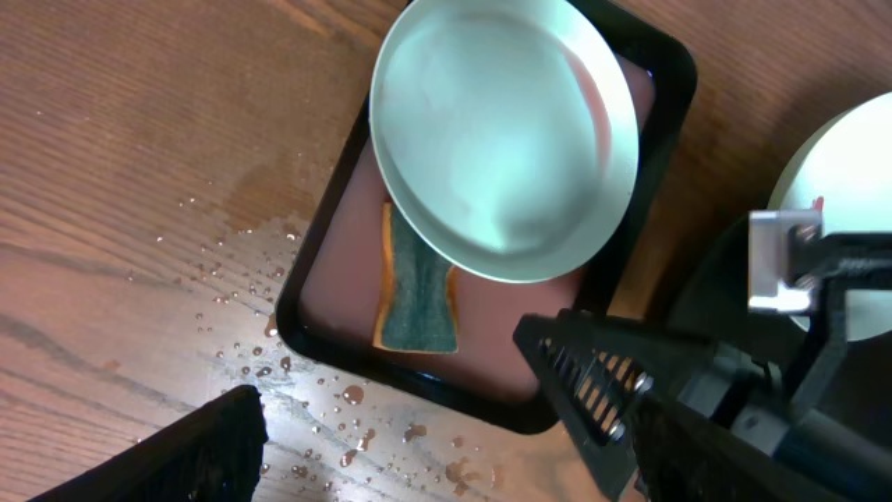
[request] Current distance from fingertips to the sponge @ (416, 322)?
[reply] about 18.3 cm
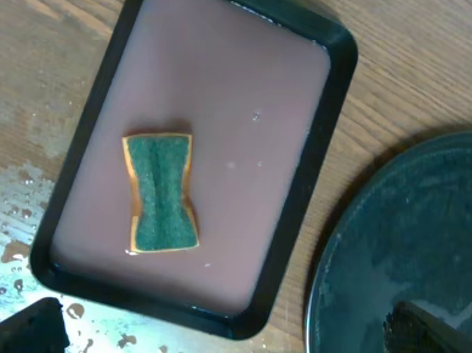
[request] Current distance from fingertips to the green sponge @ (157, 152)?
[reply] about 22.1 cm
